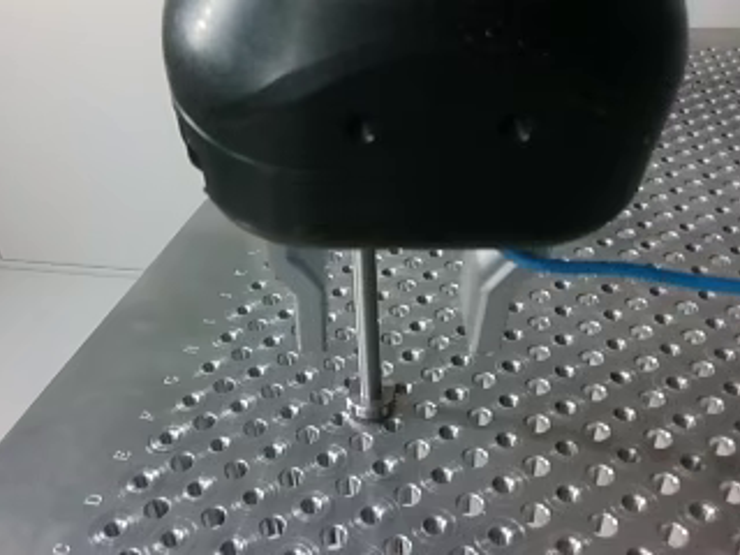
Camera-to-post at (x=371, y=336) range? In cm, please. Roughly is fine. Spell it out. twenty-four centimetres
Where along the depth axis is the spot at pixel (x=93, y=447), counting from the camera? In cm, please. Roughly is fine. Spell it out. twenty-five centimetres
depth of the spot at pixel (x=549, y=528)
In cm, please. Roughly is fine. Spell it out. twenty-two centimetres
